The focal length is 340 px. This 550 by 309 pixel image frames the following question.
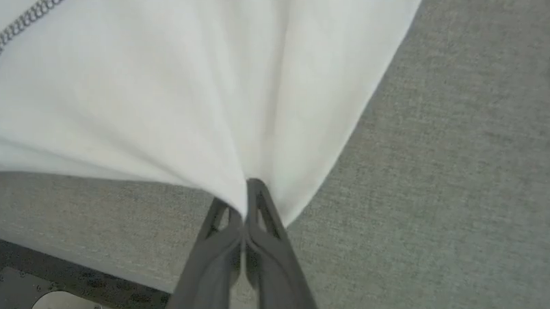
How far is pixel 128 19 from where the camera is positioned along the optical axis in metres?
0.12

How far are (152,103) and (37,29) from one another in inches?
2.33

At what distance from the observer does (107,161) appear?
120mm

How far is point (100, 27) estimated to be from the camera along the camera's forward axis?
120 millimetres

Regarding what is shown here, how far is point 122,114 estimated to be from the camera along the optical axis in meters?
0.12

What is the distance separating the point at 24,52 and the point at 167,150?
0.07 m

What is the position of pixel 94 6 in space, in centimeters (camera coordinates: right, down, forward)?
(-6.8, -5.6, 11.9)

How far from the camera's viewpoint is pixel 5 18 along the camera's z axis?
0.12 m

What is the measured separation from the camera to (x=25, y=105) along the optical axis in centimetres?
12.3

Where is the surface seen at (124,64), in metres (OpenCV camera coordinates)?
(-0.056, -0.034, 0.120)

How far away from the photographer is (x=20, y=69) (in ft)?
0.40

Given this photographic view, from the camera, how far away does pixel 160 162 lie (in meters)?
0.12

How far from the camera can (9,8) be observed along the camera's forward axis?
0.12m

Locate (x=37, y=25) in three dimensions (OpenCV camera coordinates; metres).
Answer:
(-0.094, -0.051, 0.121)
